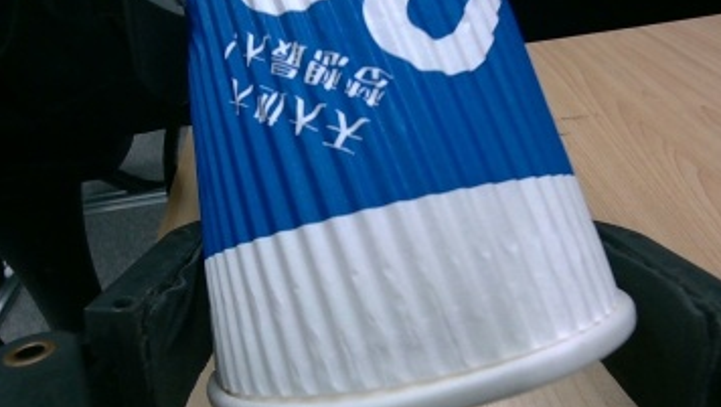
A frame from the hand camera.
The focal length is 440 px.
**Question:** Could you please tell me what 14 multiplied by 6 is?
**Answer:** It is 84.

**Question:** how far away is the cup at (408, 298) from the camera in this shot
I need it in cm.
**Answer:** Approximately 5.2 cm

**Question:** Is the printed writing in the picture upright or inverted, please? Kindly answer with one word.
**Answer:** Inverted

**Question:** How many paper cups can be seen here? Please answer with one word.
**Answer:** One

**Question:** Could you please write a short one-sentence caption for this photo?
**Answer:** A ribbed blue and white paper cup is held upside down between dark gripper jaws near a wooden table.

